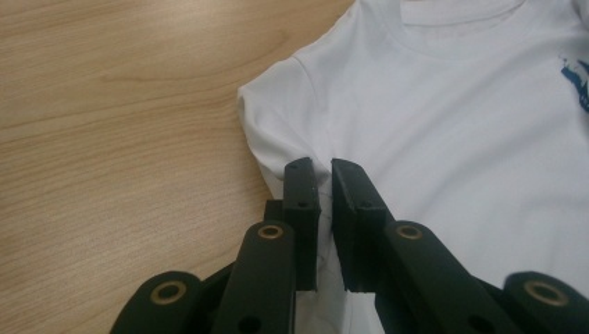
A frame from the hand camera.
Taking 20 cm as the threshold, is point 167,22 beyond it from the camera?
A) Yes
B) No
B

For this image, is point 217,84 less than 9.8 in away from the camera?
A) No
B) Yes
B

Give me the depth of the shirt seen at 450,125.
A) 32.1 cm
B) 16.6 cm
B

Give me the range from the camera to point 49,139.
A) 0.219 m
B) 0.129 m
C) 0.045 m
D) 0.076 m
B

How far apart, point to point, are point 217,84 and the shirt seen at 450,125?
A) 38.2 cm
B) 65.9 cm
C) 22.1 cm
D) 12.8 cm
D

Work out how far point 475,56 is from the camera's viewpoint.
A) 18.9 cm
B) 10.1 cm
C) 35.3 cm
A

